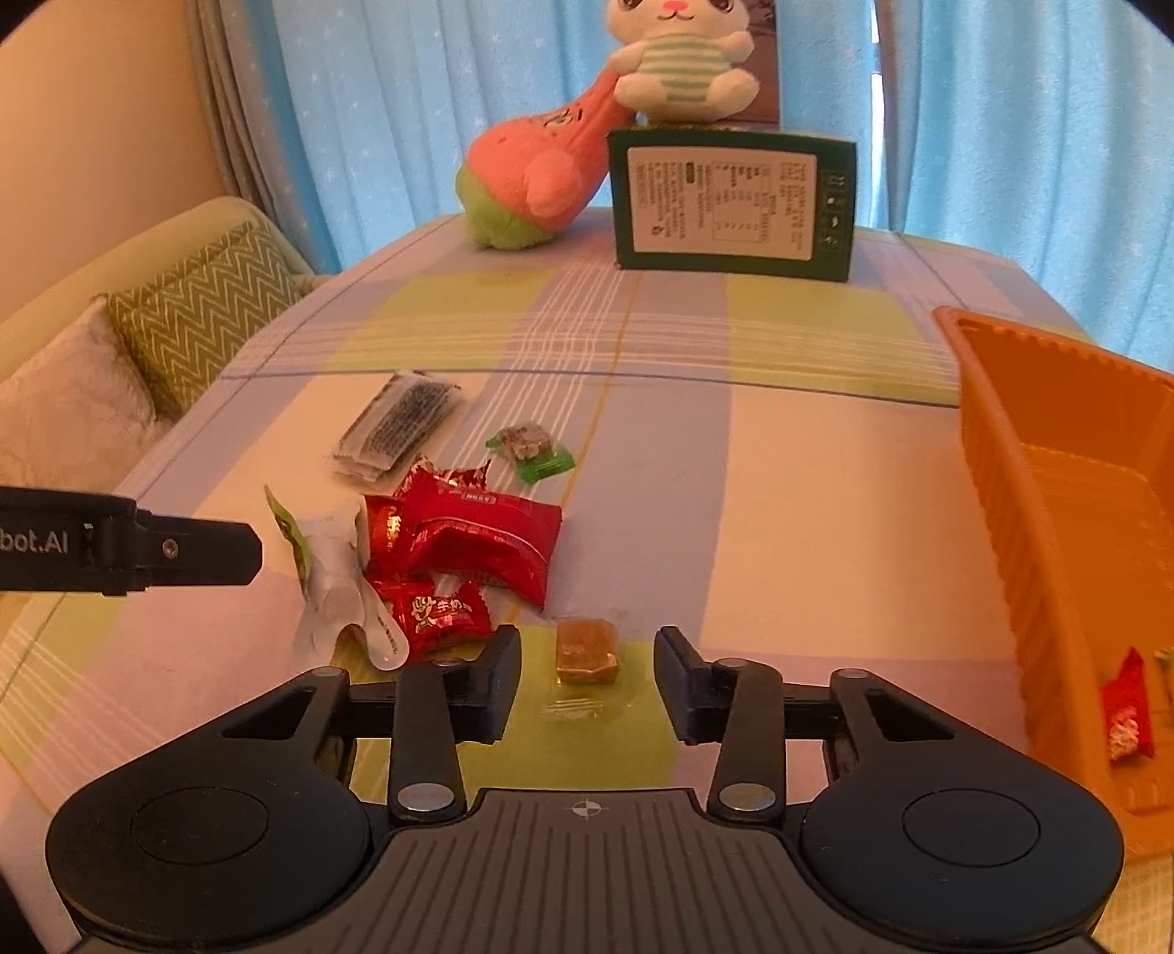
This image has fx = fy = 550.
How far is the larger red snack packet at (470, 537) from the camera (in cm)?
21.6
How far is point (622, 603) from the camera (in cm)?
20.7
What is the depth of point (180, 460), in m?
0.318
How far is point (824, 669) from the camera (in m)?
0.176
